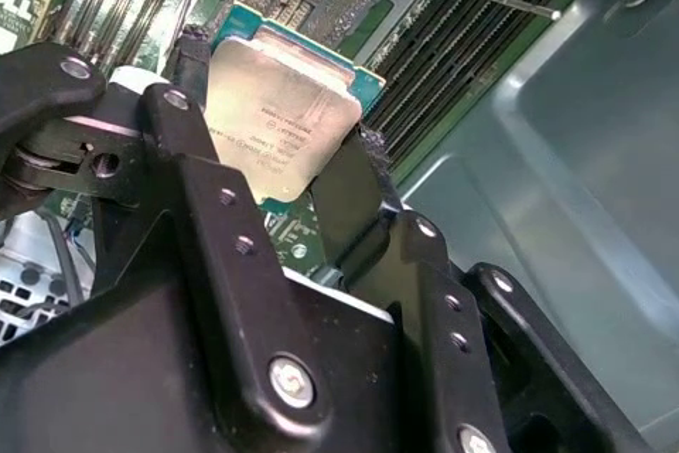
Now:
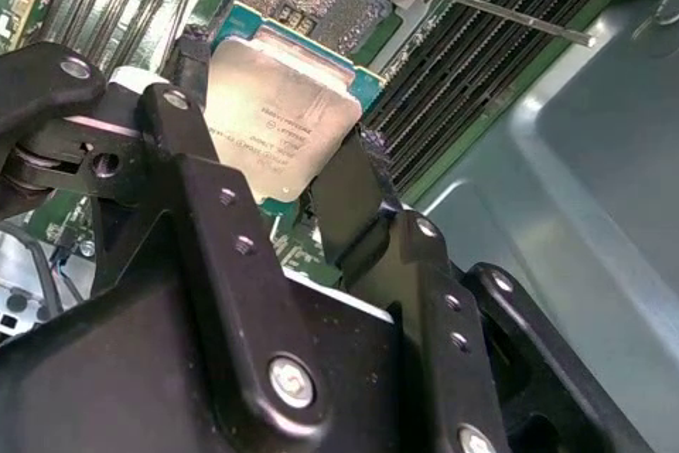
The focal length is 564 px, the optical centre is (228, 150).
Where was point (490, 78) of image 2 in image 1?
[474, 58]
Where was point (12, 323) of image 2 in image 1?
[25, 295]
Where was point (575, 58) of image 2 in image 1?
[552, 39]
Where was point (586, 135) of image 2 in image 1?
[561, 108]
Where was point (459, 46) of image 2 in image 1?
[445, 28]
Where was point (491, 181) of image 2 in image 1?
[476, 154]
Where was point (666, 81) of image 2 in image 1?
[631, 57]
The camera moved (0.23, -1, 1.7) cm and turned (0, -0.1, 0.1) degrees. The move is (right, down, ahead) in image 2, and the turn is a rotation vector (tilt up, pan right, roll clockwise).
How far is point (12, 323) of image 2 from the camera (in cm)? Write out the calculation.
Same point in image 1: (25, 295)
Lens distortion: small
Without the rotation = (25, 295) rotated by (0, 0.1, -0.1) degrees = (26, 295)
Parallax in y = 295 - 323 = -28 px
Pixels from centre = 295 - 150 = 145 px
Depth = (focal length · move down - pixels from centre · move ahead) / parallax = (564 · (-1) - 145 · 1.7) / (-28) = (-564 - 246.5) / (-28) = -810.5 / (-28) = 28.9 cm
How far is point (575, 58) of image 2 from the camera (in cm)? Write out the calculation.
Same point in image 1: (552, 39)
Lens distortion: small
Without the rotation = (552, 39) rotated by (0, 0.1, -0.1) degrees = (553, 38)
Parallax in x = 553 - 575 = -22 px
Pixels from centre = 553 - 228 = 325 px
Depth = (focal length · move right - pixels from centre · move ahead) / parallax = (564 · 0.23 - 325 · 1.7) / (-22) = (129.72 - 552.5) / (-22) = -422.78 / (-22) = 19.2 cm
